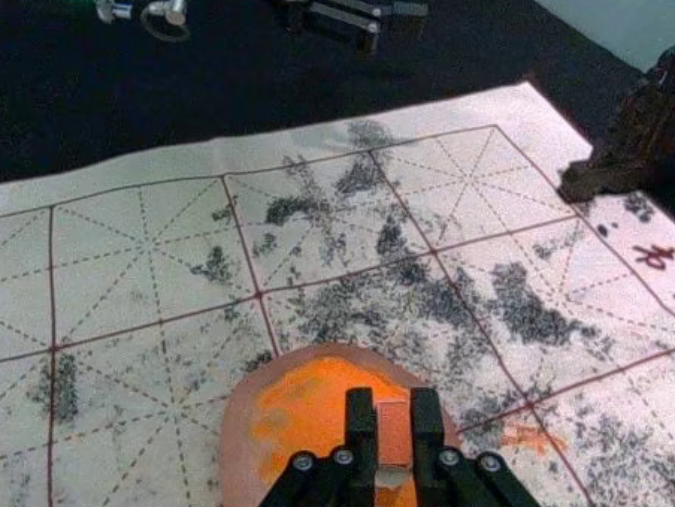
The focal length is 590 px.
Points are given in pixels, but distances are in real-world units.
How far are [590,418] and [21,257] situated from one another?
0.970ft

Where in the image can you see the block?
[396, 432]

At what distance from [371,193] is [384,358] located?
129 millimetres

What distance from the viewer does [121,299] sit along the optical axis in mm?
303

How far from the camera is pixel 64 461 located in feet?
0.806

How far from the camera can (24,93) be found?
1.418ft

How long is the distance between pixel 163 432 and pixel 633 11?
0.467 meters

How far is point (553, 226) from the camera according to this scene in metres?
0.341

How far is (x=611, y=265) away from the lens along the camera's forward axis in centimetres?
32.0

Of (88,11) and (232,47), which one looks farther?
(88,11)

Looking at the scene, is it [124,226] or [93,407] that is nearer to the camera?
[93,407]

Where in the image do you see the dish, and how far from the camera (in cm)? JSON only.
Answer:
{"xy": [245, 458], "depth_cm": 23.3}

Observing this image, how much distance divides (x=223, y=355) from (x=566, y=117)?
30.0cm

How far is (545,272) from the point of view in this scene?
0.316 meters

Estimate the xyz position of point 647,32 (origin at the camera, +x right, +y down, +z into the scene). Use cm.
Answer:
(25.2, -18.0, 45.4)

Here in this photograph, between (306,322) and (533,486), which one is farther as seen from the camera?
(306,322)

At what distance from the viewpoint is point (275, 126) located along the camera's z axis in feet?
1.340

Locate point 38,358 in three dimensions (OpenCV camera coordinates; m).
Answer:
(-0.138, 0.048, 0.279)

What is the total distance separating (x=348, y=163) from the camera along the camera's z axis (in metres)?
0.381
